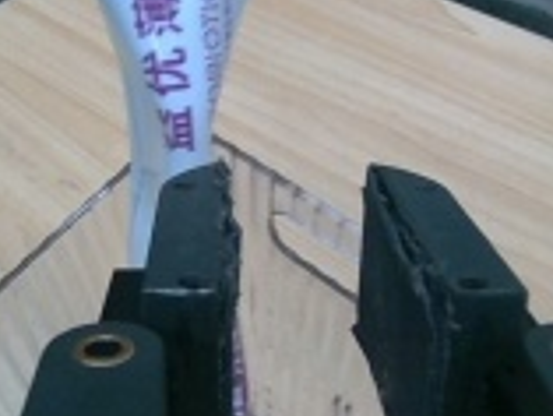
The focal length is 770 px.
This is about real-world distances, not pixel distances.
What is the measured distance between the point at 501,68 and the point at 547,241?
101 mm

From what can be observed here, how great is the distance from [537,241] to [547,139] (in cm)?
5.6

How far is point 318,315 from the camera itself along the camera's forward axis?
18.4 cm

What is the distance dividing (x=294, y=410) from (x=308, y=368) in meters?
0.026

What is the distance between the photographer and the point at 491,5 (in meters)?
1.386

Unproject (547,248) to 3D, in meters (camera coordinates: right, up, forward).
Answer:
(0.103, -0.015, 0.299)

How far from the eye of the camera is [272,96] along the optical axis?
0.358 m

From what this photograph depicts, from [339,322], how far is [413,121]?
18.2 centimetres

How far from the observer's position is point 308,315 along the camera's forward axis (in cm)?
18.6

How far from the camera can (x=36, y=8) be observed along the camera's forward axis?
405mm

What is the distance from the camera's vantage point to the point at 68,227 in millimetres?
164

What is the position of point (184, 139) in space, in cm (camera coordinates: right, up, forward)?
(-1.6, 1.2, 12.8)

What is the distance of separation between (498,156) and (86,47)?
206 mm

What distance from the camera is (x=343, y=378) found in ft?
0.642

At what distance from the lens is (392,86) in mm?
359

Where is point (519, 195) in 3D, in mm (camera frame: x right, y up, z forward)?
(98, 5, 315)

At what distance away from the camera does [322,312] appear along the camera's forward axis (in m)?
0.183

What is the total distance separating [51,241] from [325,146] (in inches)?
7.51
